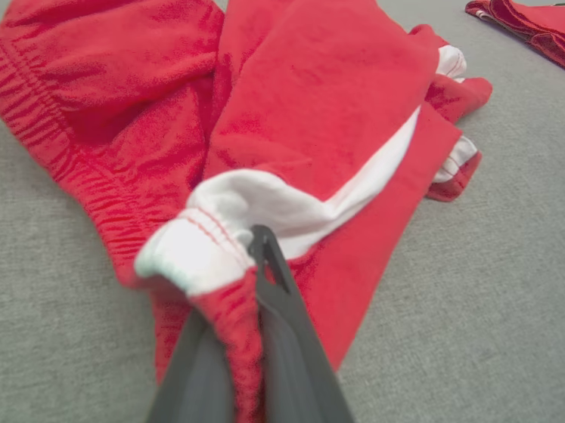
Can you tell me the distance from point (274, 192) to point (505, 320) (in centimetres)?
13.5

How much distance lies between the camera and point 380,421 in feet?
0.44

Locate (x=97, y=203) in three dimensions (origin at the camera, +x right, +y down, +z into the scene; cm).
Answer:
(-6.6, -0.3, 12.9)

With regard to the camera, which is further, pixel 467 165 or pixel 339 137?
pixel 467 165

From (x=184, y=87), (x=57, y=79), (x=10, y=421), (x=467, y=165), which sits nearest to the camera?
(x=10, y=421)

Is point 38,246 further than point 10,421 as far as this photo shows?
Yes

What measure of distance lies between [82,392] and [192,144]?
94 millimetres

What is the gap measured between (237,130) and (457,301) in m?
0.12

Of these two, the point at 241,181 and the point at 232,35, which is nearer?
the point at 241,181

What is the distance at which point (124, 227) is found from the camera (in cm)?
12.4

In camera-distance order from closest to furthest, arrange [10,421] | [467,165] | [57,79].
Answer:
[10,421]
[57,79]
[467,165]

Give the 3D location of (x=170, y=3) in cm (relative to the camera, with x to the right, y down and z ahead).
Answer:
(-4.7, -8.8, 15.4)

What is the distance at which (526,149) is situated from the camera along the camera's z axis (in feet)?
0.86

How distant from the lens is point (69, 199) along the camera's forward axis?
146 millimetres

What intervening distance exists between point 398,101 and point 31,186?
0.15 m

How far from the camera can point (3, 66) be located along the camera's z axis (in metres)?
0.12

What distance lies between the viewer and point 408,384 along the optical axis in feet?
0.48

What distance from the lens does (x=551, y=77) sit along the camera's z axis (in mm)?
365

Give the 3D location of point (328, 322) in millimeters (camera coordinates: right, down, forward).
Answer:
(15, 36, 123)

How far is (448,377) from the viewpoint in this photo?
152 millimetres

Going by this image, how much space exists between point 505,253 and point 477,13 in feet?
1.28

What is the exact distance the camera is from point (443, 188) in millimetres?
204

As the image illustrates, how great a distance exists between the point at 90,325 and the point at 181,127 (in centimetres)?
8.0
